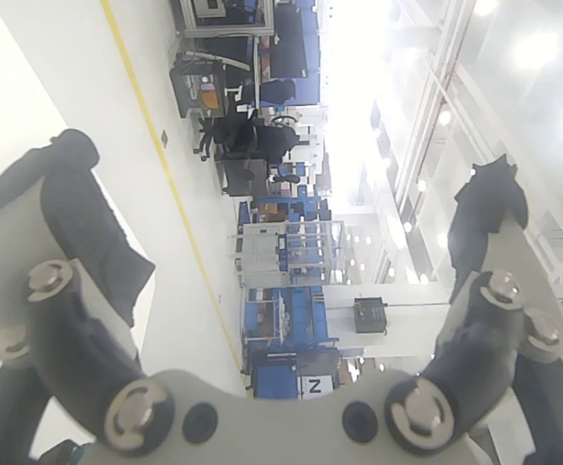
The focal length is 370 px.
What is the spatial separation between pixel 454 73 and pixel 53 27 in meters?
5.34

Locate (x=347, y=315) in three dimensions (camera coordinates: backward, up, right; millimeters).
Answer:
(-6627, -1272, 1122)

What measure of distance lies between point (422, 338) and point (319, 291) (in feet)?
5.88

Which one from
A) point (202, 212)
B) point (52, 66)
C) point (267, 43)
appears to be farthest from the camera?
point (202, 212)

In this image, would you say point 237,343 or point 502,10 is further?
point 237,343

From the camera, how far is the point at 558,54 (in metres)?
3.60

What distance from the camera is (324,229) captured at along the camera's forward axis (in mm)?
6453

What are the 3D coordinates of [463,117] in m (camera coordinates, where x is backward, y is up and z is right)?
(-5.125, 1.715, 2.667)

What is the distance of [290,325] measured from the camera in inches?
254.83

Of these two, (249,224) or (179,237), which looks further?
(249,224)

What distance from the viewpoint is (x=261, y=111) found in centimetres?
421.9

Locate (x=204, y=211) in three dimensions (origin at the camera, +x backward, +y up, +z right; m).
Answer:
(-4.204, 0.286, -0.852)

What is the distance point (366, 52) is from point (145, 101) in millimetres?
3883

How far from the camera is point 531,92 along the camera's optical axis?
13.425 feet

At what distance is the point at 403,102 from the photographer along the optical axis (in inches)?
233.36

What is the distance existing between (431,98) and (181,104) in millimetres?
4217

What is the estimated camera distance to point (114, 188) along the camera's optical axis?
2203 mm

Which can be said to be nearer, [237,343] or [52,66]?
[52,66]

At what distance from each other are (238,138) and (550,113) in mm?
3597

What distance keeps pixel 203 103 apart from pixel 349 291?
14.679 feet

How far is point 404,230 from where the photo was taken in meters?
6.83

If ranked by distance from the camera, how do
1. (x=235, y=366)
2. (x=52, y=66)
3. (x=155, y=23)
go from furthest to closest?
(x=235, y=366)
(x=155, y=23)
(x=52, y=66)

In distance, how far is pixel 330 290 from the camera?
6702mm
